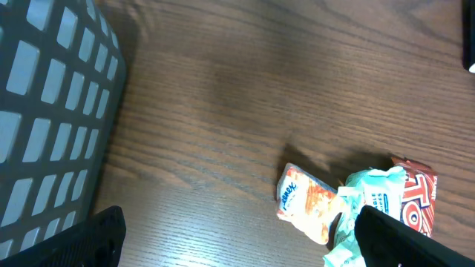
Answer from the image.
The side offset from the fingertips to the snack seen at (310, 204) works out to 0.06 meters right.
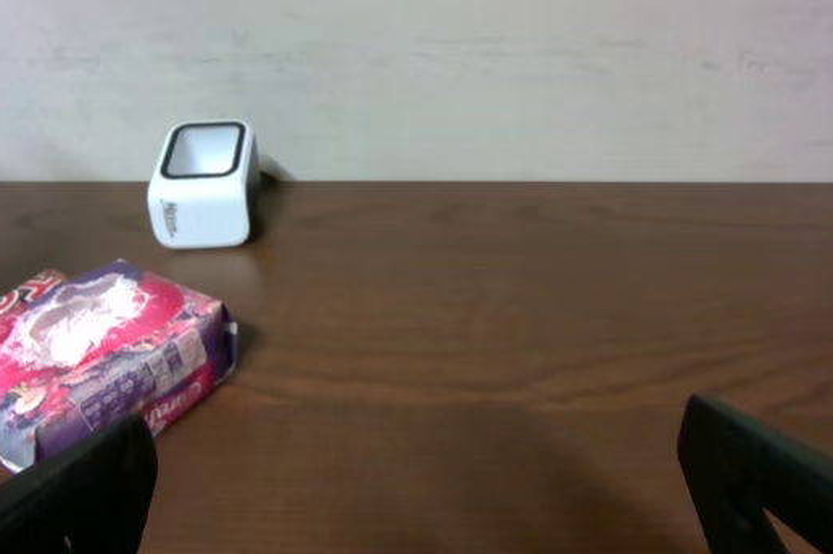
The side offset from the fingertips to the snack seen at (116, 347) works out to 0.16 meters left.
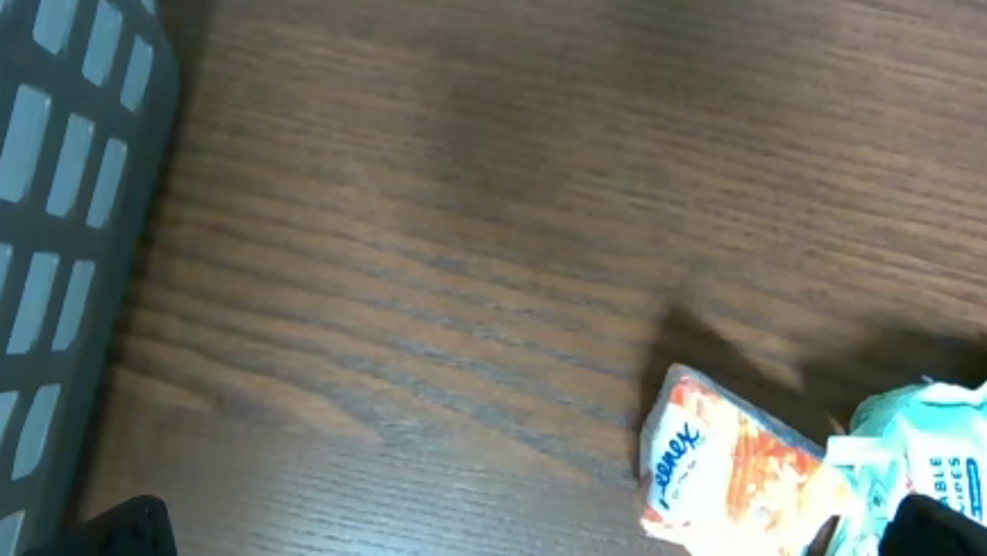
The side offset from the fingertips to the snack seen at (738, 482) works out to 0.06 meters right.
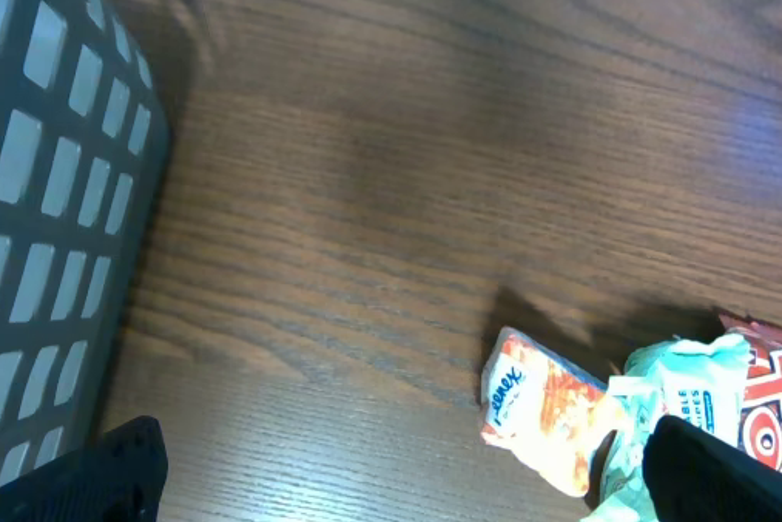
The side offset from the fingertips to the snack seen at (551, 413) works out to 0.06 meters right.
